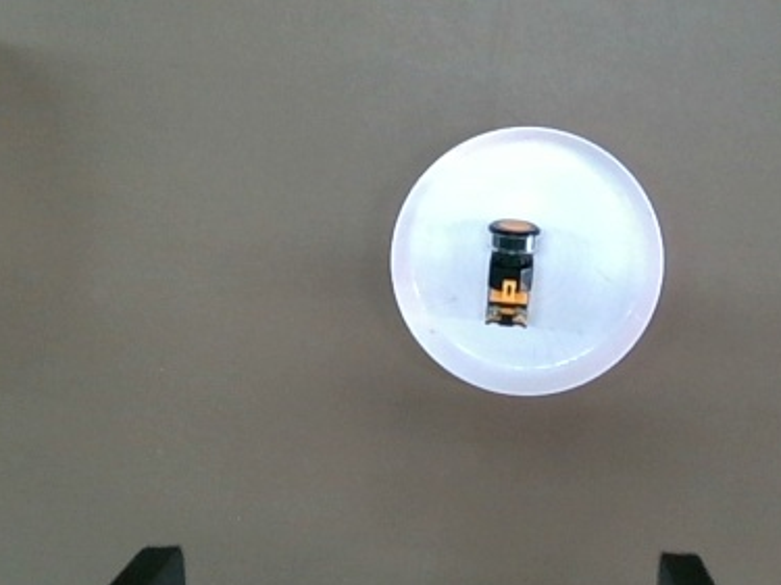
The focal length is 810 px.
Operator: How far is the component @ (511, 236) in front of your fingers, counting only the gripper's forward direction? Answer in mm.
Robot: 370 millimetres.
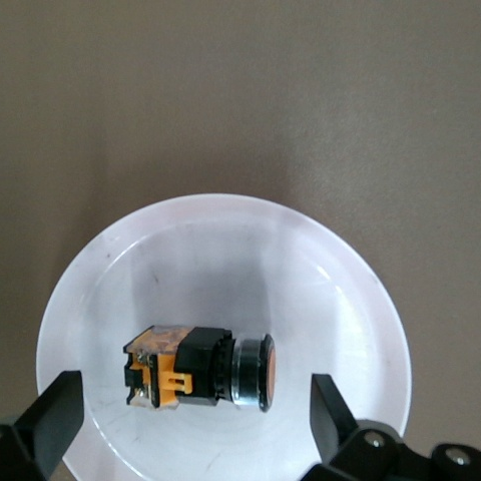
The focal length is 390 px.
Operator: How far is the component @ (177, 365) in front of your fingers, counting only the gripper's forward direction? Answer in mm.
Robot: 9 millimetres.
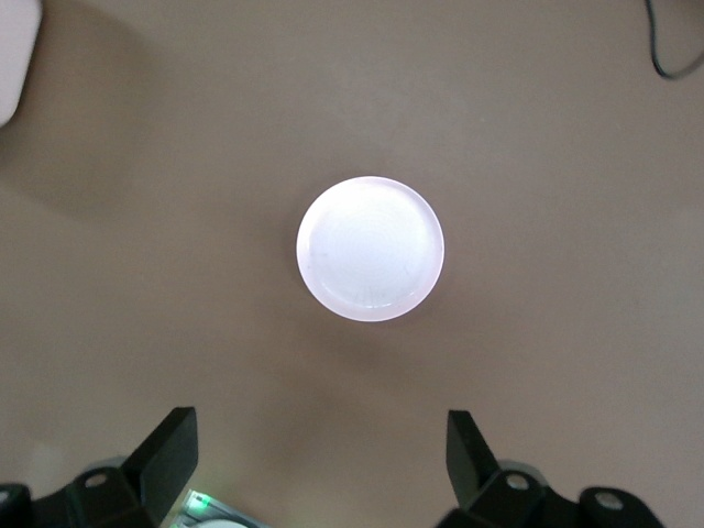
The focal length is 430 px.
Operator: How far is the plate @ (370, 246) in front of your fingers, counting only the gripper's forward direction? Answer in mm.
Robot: 393 millimetres.
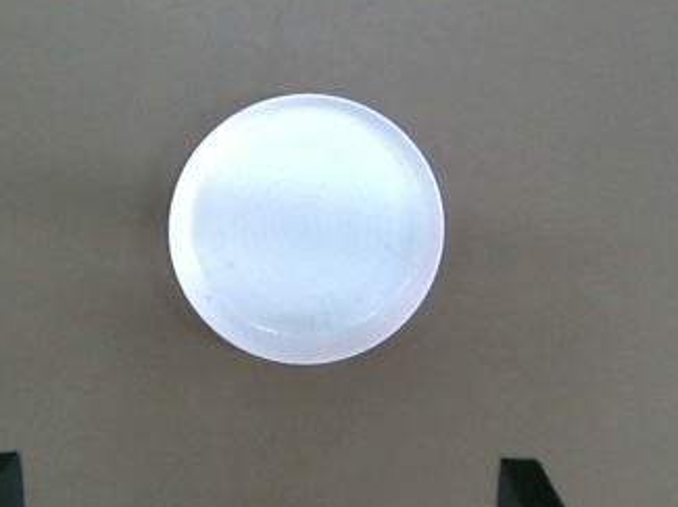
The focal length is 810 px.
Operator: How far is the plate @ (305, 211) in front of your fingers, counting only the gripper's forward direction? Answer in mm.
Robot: 395 millimetres.
